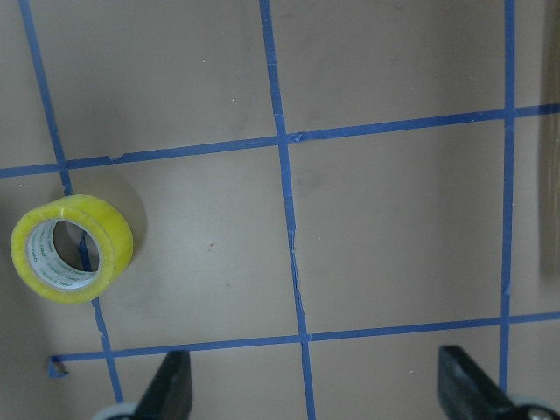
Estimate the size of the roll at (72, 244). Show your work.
Real size ≈ 12.1 cm
Edges: (29, 287), (111, 206)
Size in the image = √((111 − 29)² + (287 − 206)²) = 115 px
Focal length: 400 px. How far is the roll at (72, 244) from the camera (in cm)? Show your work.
Depth = focal length × real size ÷ size in the image = 400 × 12.1 ÷ 115 = 42.1 cm
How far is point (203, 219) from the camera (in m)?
0.460
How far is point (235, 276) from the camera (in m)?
0.476
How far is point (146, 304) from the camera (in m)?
0.489
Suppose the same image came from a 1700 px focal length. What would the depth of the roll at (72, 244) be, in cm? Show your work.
Depth = focal length × real size ÷ size in the image = 1700 × 12.1 ÷ 115 = 178.9 cm
